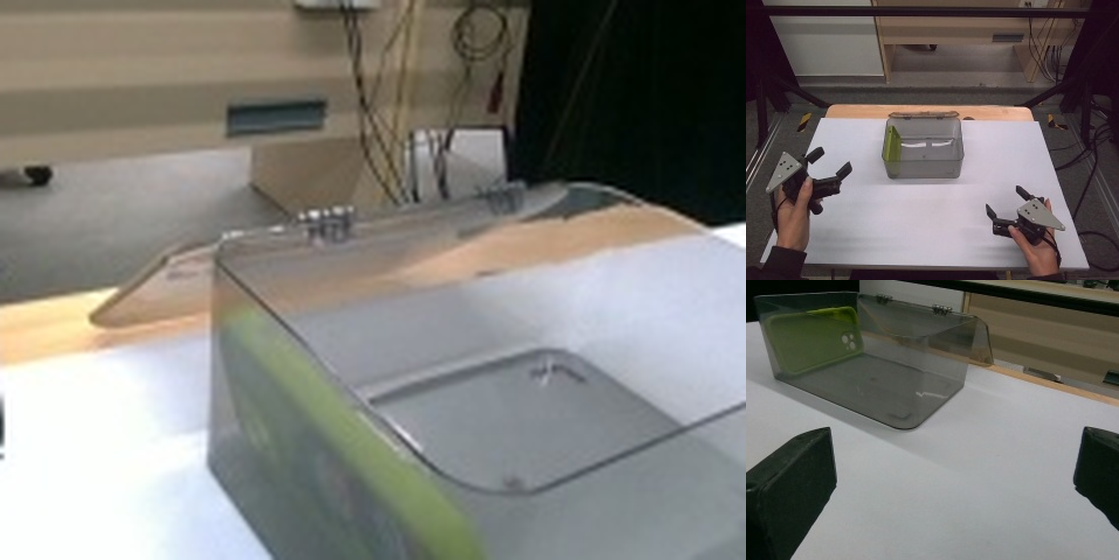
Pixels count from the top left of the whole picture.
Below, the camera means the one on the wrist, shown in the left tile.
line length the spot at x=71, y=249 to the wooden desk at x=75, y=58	0.60 meters
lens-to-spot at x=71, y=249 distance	1.88 meters
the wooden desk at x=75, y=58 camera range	1.39 meters
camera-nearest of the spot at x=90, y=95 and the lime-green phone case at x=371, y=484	the lime-green phone case at x=371, y=484
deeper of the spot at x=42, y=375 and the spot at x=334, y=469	the spot at x=42, y=375
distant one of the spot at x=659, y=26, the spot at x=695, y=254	the spot at x=659, y=26
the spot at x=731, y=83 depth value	1.56 meters
